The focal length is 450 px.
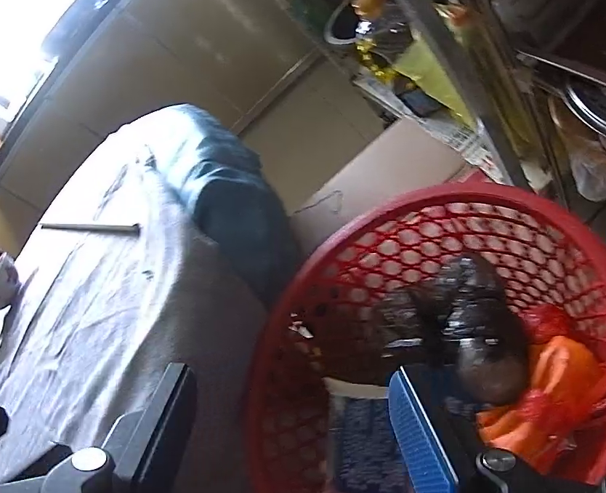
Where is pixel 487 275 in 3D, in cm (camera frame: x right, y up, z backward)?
(11.7, -1.8, -26.6)

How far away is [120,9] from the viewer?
130.3 cm

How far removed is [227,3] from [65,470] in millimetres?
1617

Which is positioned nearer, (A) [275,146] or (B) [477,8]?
(B) [477,8]

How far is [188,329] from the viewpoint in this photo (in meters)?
0.276

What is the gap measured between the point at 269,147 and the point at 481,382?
1461mm

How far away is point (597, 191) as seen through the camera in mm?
424

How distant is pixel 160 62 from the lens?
1.453m

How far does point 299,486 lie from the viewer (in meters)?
0.245

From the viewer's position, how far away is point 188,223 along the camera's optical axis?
31.6cm

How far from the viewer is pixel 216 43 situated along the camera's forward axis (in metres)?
1.470

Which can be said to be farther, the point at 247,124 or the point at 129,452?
the point at 247,124

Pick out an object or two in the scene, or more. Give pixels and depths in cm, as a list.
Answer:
- trash (462,318): 23.6 cm
- red basket (280,434): 27.5 cm

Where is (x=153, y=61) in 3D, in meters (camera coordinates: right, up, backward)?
(-0.529, 0.667, -1.444)

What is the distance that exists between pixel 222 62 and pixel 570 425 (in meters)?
1.602

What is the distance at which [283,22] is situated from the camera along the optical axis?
1.492 metres

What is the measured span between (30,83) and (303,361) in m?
2.237
